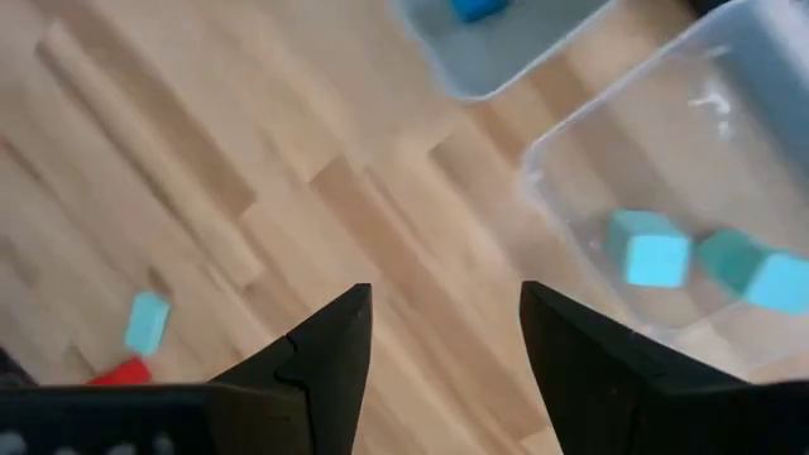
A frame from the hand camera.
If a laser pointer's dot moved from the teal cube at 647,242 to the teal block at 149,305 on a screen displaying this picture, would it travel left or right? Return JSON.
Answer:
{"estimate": "left"}
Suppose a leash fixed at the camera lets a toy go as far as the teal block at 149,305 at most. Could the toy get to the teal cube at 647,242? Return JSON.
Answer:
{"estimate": "yes"}
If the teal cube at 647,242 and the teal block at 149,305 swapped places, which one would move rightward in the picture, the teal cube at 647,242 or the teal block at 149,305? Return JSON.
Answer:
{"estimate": "the teal block"}
